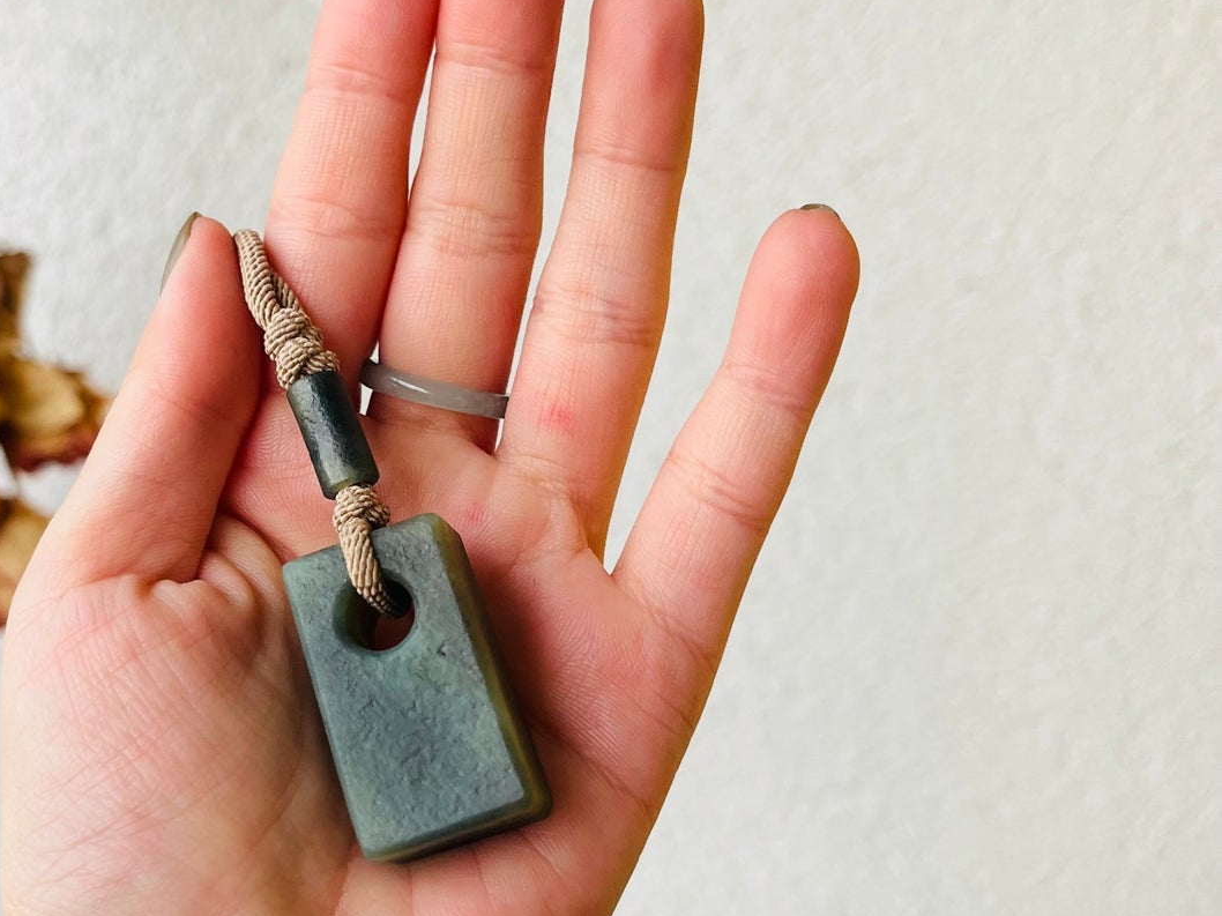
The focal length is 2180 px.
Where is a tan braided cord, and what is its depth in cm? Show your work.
Position in the image: (290, 365)
Opposite edges: (246, 228), (388, 610)
Span in pixels = √((388 - 246)² + (610 - 228)²) = 408 px
Real span ≈ 5.5 cm
Distance = focal length × real span / span in pixels = 2180 × 5.5 / 408 = 29.4 cm
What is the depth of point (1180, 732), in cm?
40.2
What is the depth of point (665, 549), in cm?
30.6
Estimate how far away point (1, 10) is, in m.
0.396
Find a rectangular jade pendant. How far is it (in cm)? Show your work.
Position in the image: (417, 697)
Opposite edges: (377, 533), (462, 840)
Span in pixels = √((462 - 377)² + (840 - 533)²) = 319 px
Real span ≈ 4.1 cm
Distance = focal length × real span / span in pixels = 2180 × 4.1 / 319 = 28.0 cm
